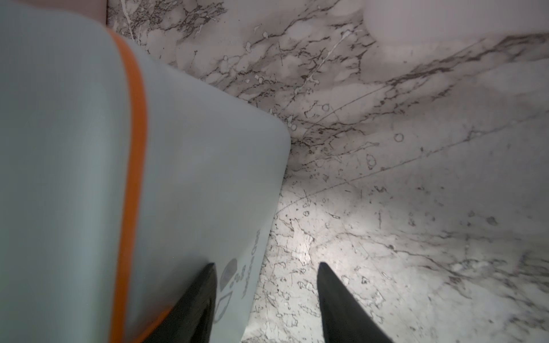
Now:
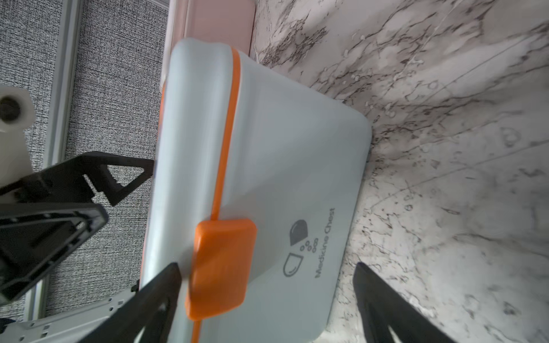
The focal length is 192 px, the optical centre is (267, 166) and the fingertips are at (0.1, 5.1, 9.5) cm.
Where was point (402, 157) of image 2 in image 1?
[302, 169]
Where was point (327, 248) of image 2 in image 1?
[252, 266]
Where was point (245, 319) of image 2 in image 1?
out of view
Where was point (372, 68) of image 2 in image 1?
[275, 74]
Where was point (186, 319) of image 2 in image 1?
out of view
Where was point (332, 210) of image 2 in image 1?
[258, 232]
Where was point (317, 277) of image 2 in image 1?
[243, 296]
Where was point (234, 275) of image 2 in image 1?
out of view
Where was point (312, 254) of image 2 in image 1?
[240, 281]
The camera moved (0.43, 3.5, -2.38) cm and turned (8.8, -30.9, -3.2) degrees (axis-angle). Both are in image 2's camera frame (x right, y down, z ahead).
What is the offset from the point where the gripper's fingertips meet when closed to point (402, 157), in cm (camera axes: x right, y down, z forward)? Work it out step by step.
Same point in image 1: (302, 169)
Lens distortion: small
With the camera's turn undone = (302, 169) rotated by (-8.8, 30.9, 3.2) degrees = (436, 212)
Shift in y = 212 - 157 = 55 px
Pixels from centre = 212 - 166 = 46 px
Depth = (focal length × move down - pixels from centre × move ahead) / shift = (192 × 3.5 - 46 × (-2.38)) / 55 = (672 - (-109.48)) / 55 = 781.48 / 55 = 14.2 cm
Right of the camera = (x - centre x) × depth / focal length = (402 - 267) × 14.2 / 192 = 10.0 cm
Down from the camera = (y - centre y) × depth / focal length = (157 - 166) × 14.2 / 192 = -0.7 cm
From the fingertips = (right, down, depth) - fingertips = (10.0, -0.7, 14.2) - (0.1, 5.1, 9.5) = (9.9, -5.8, 4.7) cm
Between the fingers? no
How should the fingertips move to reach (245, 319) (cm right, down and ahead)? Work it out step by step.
Same point in image 1: out of view, so can't triangulate
Depth ≈ 12.3 cm
Right of the camera ≈ -1.4 cm
Down from the camera ≈ 9.2 cm
From the fingertips = (right, down, depth) - fingertips = (-1.4, 9.2, 12.3) - (0.1, 5.1, 9.5) = (-1.5, 4.1, 2.8) cm
Between the fingers? no
